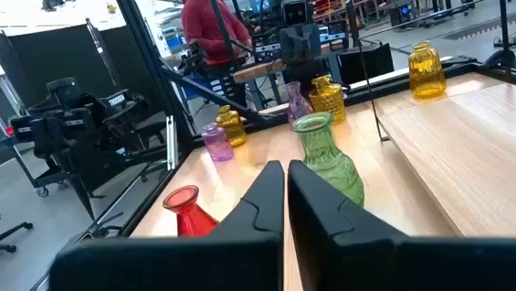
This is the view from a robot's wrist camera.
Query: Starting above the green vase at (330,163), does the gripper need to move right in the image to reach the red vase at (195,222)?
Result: no
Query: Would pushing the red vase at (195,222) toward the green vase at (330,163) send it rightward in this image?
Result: yes
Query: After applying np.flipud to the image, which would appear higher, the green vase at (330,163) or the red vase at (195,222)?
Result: the red vase
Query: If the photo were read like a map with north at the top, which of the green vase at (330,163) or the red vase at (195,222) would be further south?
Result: the red vase
